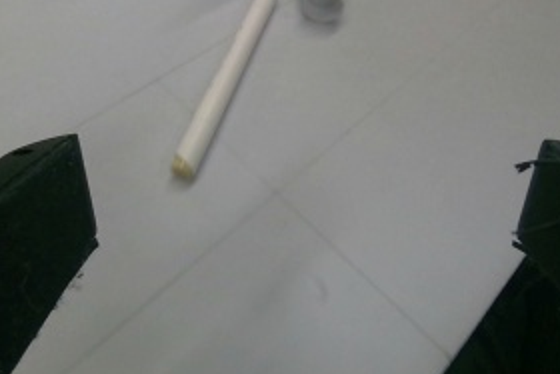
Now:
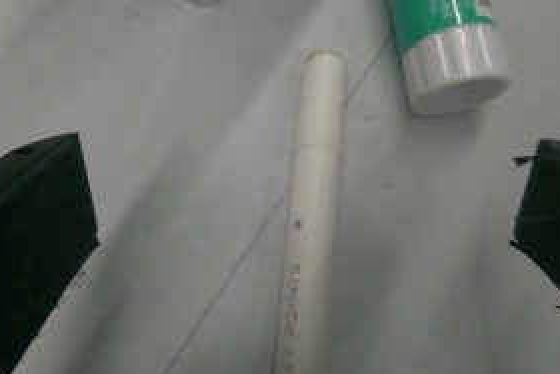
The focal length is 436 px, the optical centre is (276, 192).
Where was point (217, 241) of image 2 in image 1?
[202, 38]
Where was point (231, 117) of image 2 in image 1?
[223, 1]
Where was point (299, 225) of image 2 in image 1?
[240, 30]
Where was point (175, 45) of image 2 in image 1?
out of view
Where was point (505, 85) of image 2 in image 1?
[342, 2]
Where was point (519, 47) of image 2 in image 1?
[364, 11]
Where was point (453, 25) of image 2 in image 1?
out of view
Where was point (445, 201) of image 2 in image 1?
[311, 51]
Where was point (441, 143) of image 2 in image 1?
[316, 32]
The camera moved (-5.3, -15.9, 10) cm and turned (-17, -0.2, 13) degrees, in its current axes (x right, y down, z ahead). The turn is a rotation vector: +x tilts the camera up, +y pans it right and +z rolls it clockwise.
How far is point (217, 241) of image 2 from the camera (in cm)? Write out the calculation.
In image 1: (202, 38)
Lens distortion: small
Without the rotation = (202, 38) rotated by (17, 0.2, -13) degrees = (137, -103)
Parallax in y = -103 - 241 = -344 px
Pixels from centre = -103 - 192 = -295 px
Depth = (focal length * move down - pixels from centre * move ahead) / parallax = (436 * (-15.9) - (-295) * 10) / (-344) = (-6932.4 - (-2950)) / (-344) = -3982.4 / (-344) = 11.6 cm
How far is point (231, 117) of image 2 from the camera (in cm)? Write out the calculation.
In image 1: (223, 1)
Lens distortion: small
Without the rotation = (223, 1) rotated by (17, 0.2, -13) degrees = (148, -159)
Parallax in y = -159 - 117 = -276 px
Pixels from centre = -159 - 192 = -351 px
Depth = (focal length * move down - pixels from centre * move ahead) / parallax = (436 * (-15.9) - (-351) * 10) / (-276) = (-6932.4 - (-3510)) / (-276) = -3422.4 / (-276) = 12.4 cm
